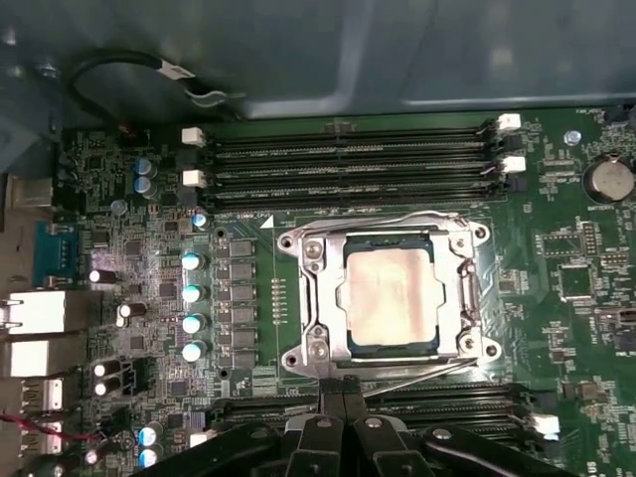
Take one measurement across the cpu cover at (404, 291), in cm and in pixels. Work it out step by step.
True span ≈ 8.3 cm
Endpoints: (299, 300), (476, 286)
Span in pixels = √((476 − 299)² + (300 − 286)²) = 178 px
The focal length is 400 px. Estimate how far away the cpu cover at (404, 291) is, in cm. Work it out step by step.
Distance from the camera = focal length × true span / span in pixels = 400 × 8.3 / 178 = 18.7 cm
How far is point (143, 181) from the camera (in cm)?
18.5
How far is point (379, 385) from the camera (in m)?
0.18
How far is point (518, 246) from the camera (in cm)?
19.2
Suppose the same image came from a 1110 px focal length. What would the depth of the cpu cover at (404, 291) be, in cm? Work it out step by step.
Distance from the camera = focal length × true span / span in pixels = 1110 × 8.3 / 178 = 51.8 cm
